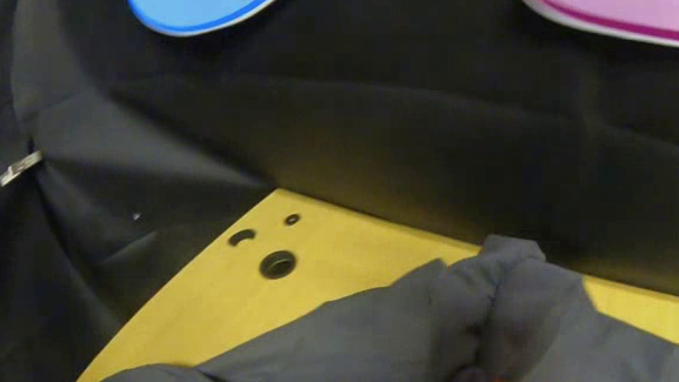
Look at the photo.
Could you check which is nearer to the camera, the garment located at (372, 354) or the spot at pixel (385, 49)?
Closer: the spot at pixel (385, 49)
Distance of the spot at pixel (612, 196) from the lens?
Roughly 230 millimetres from the viewpoint.
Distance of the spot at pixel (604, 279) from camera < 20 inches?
Yep.
